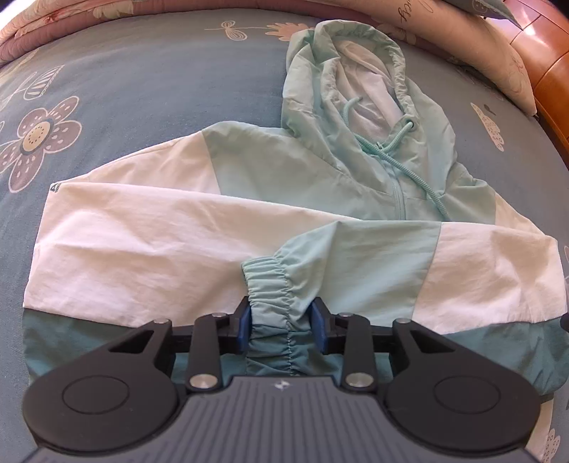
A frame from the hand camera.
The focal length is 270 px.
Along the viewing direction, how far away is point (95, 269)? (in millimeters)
I'd estimate 143mm.
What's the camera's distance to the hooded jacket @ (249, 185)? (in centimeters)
Its depth is about 21.2cm.
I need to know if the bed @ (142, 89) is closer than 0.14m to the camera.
No.
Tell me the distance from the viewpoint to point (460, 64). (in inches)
The depth is 20.3in.
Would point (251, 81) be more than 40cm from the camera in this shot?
No.
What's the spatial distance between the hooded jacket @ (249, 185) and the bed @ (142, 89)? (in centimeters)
Roughly 21.6cm.
